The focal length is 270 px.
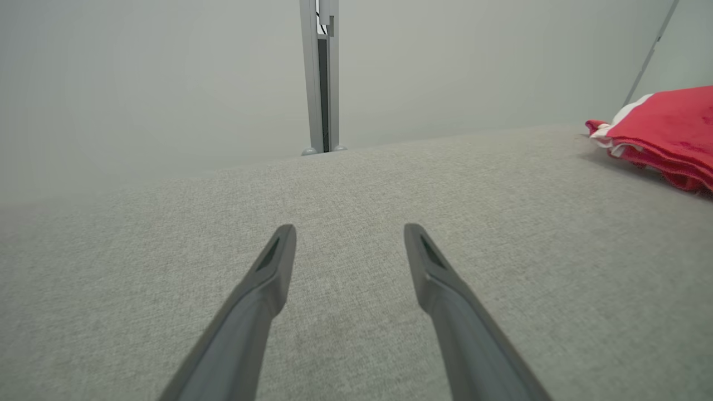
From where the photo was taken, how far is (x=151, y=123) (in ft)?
1.698

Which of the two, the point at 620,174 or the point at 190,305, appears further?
the point at 620,174

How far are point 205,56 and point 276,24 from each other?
5.64 inches

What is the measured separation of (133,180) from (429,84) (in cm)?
70.0

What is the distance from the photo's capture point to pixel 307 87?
23.13 inches

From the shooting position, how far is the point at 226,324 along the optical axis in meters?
0.063

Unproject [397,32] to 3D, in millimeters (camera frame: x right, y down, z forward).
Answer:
(84, -384, 576)

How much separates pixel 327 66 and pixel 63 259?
54.8 cm

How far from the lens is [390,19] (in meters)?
0.557

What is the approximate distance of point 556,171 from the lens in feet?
0.923

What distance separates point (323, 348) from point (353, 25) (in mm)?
604

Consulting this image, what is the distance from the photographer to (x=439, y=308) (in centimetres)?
7.4

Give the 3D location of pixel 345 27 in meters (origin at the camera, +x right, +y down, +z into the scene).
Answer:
(-0.026, -0.370, 0.539)

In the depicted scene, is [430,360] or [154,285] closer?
[430,360]

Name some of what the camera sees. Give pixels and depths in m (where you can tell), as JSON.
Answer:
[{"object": "garment", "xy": [663, 126]}, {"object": "pale wall", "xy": [140, 83], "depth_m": 0.476}, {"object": "grey post", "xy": [322, 72], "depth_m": 0.589}]

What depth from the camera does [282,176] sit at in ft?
0.930

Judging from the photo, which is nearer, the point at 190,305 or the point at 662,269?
the point at 190,305

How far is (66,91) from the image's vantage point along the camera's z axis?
441 mm
